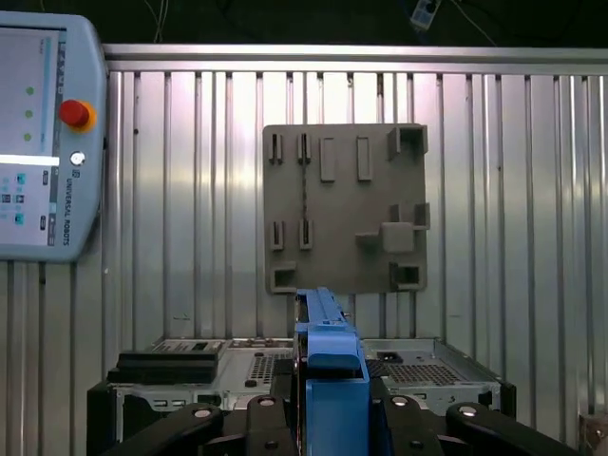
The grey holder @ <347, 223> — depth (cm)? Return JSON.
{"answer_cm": 48.3}

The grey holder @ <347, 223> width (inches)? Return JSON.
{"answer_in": 7.9}

